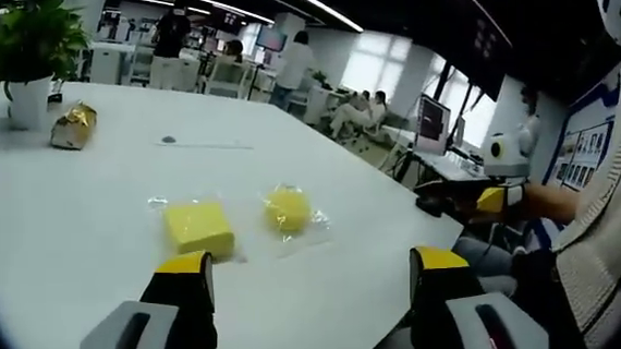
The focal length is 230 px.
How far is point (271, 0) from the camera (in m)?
5.397
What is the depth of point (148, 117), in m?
0.598
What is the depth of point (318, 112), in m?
4.575
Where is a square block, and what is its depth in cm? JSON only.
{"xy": [198, 225], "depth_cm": 26.4}
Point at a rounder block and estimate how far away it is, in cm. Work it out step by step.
Position in the image: (288, 208)
Edge pixels: (265, 211), (311, 211)
Apparent size = 311 − 265 = 46 px
True size ≈ 8.1 cm
Depth = focal length × true size / apparent size = 230 × 8.1 / 46 = 40.5 cm
